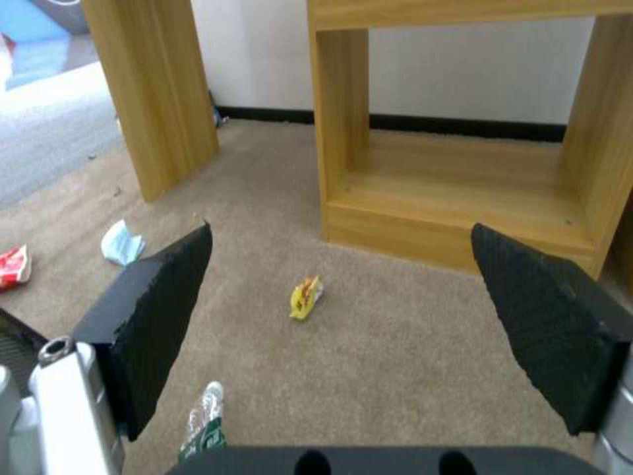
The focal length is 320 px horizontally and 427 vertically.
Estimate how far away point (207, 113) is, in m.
1.310
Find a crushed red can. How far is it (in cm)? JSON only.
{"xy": [14, 261], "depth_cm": 85.3}
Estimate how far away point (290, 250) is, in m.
0.841
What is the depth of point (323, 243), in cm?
84.1
